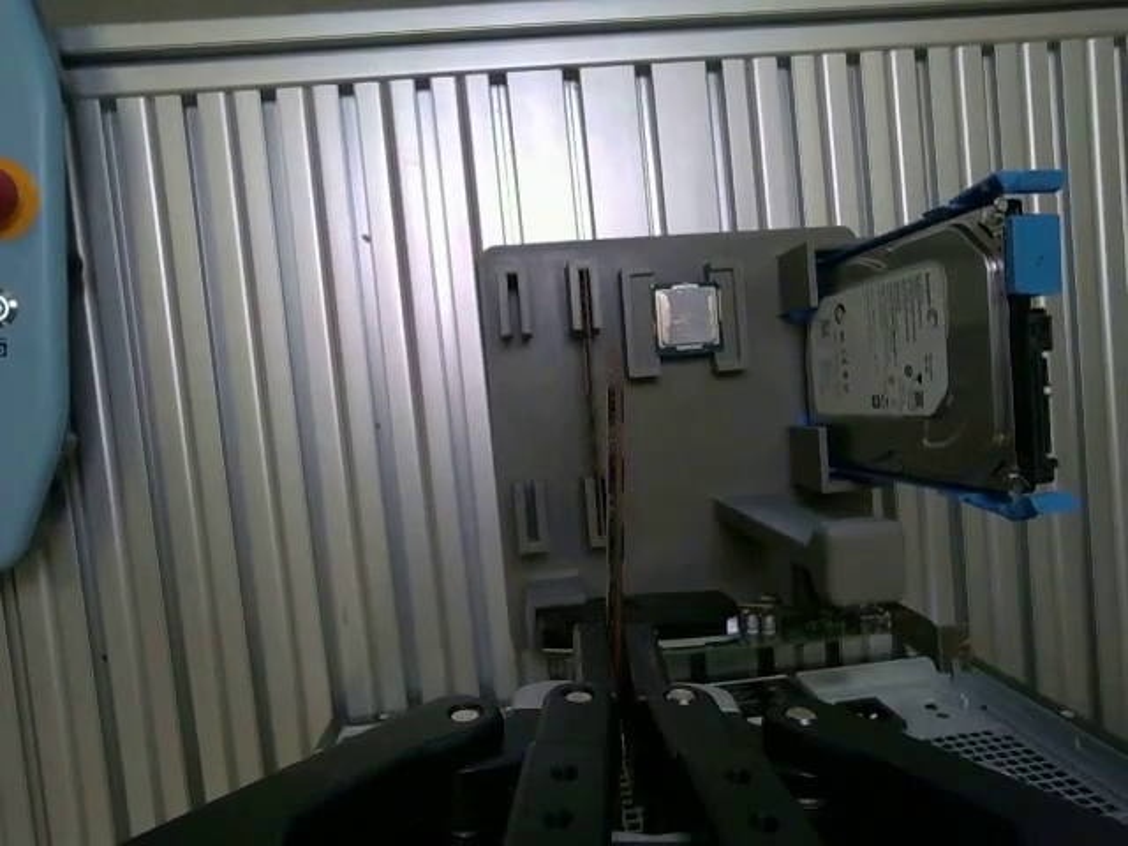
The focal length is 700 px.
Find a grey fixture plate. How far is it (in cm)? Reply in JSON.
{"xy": [549, 425], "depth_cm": 36.9}
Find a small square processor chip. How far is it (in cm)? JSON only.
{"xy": [688, 318], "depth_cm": 36.0}
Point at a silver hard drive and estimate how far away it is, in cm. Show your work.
Position in the image: (917, 362)
Endpoints: (925, 229), (931, 481)
Apparent span = √((931 - 925)² + (481 - 229)²) = 252 px
Physical span ≈ 9.9 cm
Distance from the camera = focal length × physical span / apparent span = 700 × 9.9 / 252 = 27.5 cm
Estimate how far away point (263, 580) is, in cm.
36.6
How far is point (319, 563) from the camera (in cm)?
36.8
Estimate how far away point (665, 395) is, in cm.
37.2
